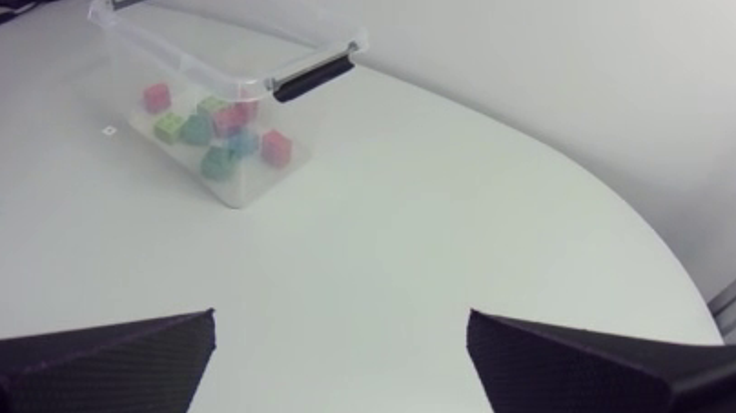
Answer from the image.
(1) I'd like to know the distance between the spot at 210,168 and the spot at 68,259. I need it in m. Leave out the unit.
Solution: 0.180
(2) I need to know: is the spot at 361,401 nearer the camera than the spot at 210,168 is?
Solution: Yes
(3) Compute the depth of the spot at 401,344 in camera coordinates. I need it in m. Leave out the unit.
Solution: 0.370
